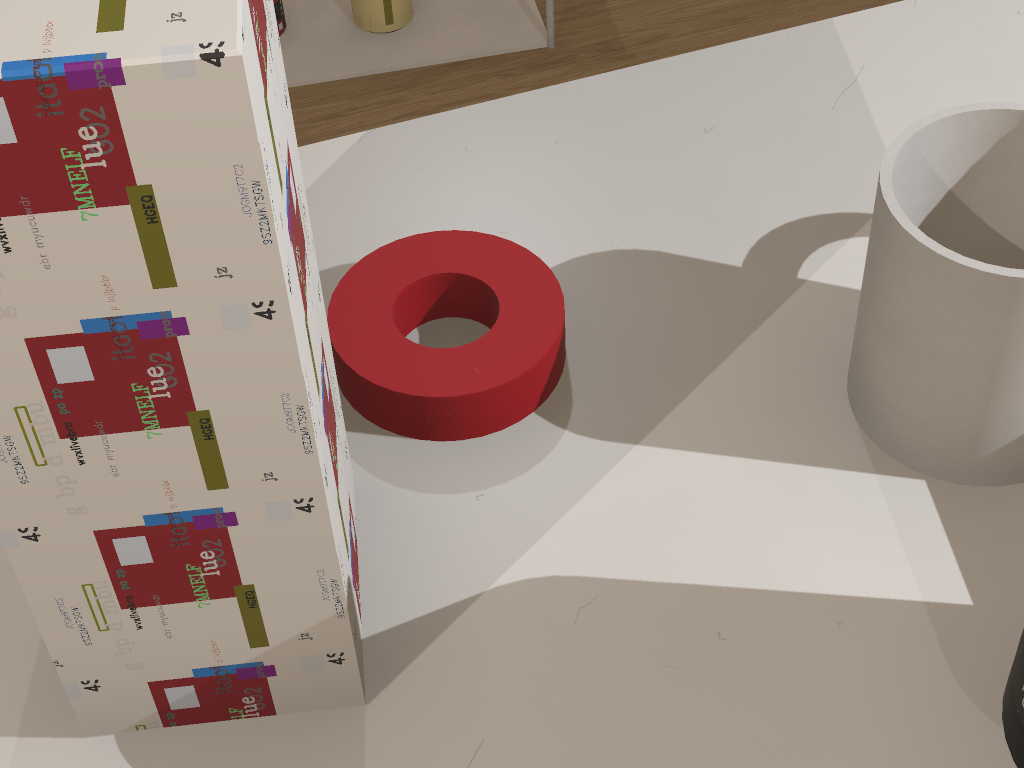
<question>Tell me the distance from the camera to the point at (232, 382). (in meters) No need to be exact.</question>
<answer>0.33 metres</answer>
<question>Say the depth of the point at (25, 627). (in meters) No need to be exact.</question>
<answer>0.45 metres</answer>
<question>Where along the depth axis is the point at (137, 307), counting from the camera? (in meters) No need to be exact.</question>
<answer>0.32 metres</answer>
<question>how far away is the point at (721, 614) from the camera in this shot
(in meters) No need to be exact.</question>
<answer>0.44 metres</answer>
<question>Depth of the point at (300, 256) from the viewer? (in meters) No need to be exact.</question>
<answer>0.36 metres</answer>
